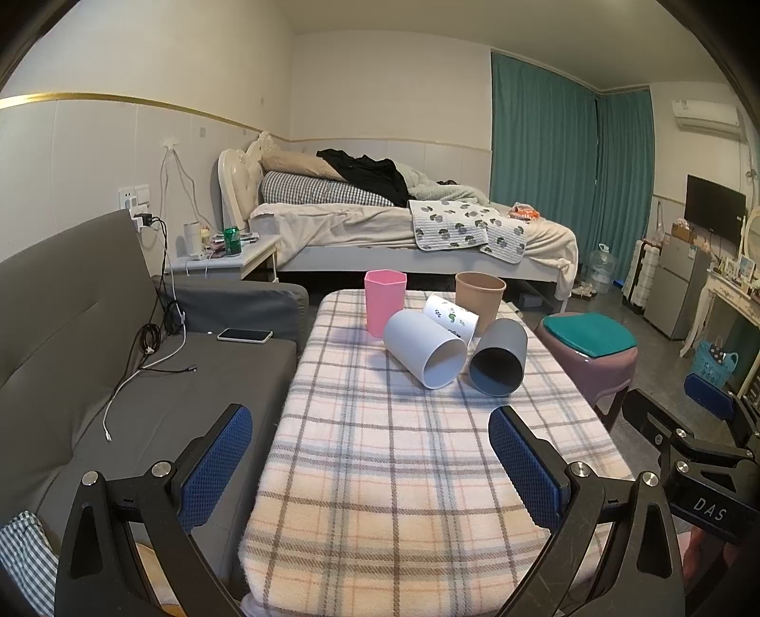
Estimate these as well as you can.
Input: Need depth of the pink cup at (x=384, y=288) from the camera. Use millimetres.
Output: 416 mm
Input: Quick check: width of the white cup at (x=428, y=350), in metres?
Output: 0.065 m
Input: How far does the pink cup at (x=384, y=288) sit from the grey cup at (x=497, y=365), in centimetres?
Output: 19.8 cm
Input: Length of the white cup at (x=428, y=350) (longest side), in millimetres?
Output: 117 mm
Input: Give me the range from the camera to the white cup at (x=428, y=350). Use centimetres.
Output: 32.8 cm
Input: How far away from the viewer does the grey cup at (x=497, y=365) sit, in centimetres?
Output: 38.9 cm
